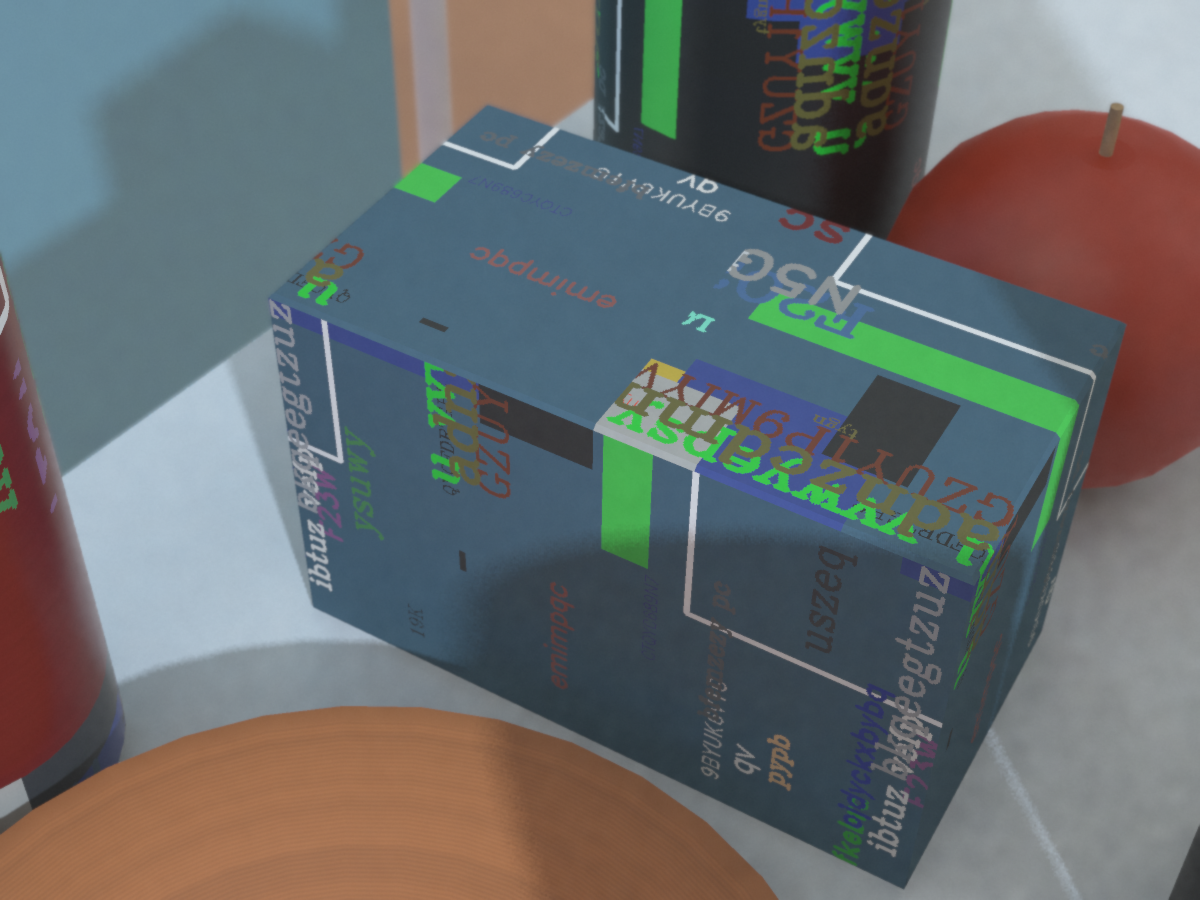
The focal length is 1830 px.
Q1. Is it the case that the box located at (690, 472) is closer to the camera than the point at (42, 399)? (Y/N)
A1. Y

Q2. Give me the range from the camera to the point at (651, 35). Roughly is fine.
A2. 36 cm

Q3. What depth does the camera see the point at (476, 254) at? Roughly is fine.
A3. 30 cm

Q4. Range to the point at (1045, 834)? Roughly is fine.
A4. 31 cm

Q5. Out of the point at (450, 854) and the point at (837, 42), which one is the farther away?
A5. The point at (837, 42)

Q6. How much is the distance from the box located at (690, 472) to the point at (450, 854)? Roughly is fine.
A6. 8 cm

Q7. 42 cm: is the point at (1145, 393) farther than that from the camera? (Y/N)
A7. N

